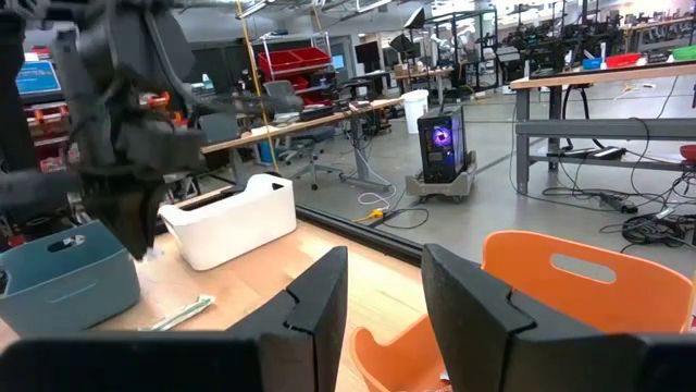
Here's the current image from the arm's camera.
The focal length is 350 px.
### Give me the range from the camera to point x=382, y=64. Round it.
That's 203 in.

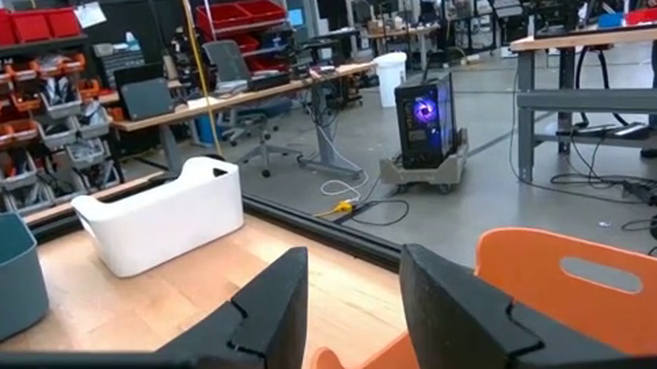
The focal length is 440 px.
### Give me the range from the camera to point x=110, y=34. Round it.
That's 176 in.

